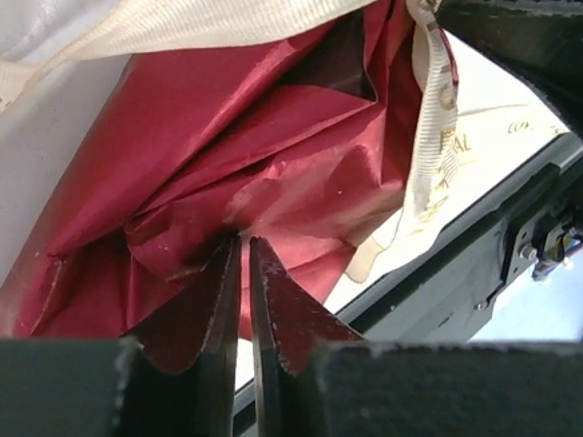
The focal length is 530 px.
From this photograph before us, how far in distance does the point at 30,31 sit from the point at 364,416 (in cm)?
12.1

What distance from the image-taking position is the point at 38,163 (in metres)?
0.135

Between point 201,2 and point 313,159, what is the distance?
4.8 centimetres

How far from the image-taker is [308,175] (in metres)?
0.132

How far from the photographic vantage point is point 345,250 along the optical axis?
0.175m

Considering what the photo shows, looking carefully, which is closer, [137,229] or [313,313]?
[313,313]

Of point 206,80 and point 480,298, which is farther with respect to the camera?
point 480,298

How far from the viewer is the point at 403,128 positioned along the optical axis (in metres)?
0.144

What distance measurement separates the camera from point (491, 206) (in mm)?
373

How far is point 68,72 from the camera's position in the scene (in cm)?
12.8

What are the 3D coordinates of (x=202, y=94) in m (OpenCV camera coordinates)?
(-0.021, -0.029, 0.119)

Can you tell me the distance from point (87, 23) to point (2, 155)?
0.041 m

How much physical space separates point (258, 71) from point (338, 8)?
25 mm

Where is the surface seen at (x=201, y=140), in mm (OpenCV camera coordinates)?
(-21, -18, 120)

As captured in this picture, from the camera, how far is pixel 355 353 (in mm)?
35

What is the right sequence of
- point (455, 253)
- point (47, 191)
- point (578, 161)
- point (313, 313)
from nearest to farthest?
point (313, 313) → point (47, 191) → point (455, 253) → point (578, 161)

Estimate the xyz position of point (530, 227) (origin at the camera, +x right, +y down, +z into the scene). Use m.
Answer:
(0.176, 0.007, 0.400)

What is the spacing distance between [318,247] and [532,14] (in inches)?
3.40

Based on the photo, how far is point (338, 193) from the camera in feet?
0.469

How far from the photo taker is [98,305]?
131 millimetres

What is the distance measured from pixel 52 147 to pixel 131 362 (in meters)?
0.116

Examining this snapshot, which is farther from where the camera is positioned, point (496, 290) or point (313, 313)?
point (496, 290)

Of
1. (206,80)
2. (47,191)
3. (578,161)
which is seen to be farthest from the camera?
(578,161)
